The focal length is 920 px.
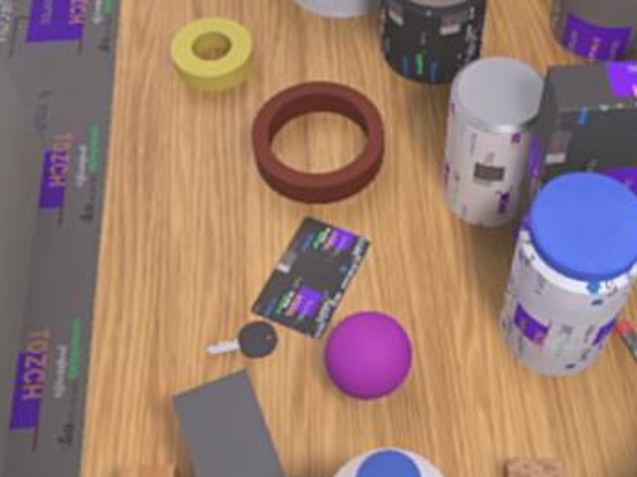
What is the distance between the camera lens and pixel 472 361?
2.043ft

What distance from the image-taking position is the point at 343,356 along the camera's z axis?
1.894ft

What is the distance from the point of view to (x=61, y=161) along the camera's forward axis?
175.0 cm

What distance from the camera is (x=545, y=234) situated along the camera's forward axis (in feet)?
1.646

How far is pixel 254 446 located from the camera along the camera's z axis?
1.829ft

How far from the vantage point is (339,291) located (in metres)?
0.656

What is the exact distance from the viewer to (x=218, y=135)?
28.88 inches

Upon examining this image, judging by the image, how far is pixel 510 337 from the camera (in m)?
0.604
